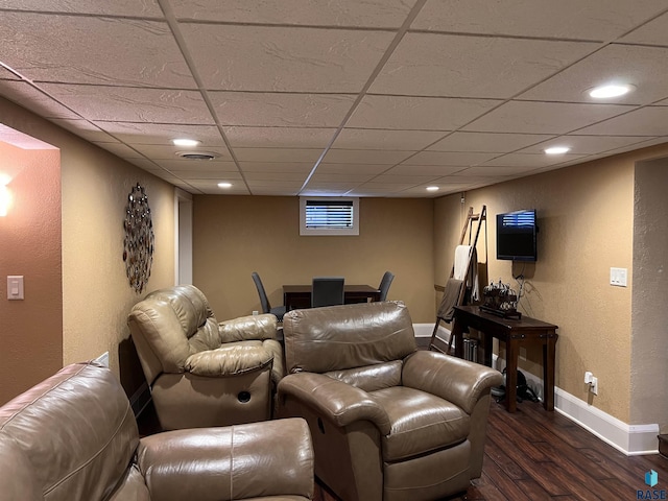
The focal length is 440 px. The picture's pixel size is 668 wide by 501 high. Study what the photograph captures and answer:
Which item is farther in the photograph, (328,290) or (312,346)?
(328,290)

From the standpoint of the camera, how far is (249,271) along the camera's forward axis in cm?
645

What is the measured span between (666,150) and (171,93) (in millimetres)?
2850

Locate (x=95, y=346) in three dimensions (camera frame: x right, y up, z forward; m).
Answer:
(-1.55, -0.62, 2.86)

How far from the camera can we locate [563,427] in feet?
11.2

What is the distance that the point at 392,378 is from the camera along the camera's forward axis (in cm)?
309

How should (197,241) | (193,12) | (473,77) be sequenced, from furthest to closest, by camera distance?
(197,241) > (473,77) > (193,12)

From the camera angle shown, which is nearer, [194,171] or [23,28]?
[23,28]

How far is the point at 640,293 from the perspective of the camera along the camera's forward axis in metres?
3.00

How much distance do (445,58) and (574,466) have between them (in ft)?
8.91

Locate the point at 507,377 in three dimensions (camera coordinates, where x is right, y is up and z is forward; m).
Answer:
(1.47, -1.07, 3.73)

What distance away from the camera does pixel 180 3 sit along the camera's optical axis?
1.09 metres

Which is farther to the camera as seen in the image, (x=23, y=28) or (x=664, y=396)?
(x=664, y=396)

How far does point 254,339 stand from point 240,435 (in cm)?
255

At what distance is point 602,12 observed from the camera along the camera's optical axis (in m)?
1.13

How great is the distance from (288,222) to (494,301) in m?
3.27

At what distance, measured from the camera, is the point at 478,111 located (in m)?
2.01

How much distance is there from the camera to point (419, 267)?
684 cm

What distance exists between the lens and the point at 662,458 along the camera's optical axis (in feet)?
9.61

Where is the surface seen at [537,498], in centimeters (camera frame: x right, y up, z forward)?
(113, -138, 246)

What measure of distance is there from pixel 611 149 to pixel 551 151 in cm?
36

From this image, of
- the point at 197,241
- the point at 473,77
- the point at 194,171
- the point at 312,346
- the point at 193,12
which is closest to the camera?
the point at 193,12

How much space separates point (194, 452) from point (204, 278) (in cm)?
486
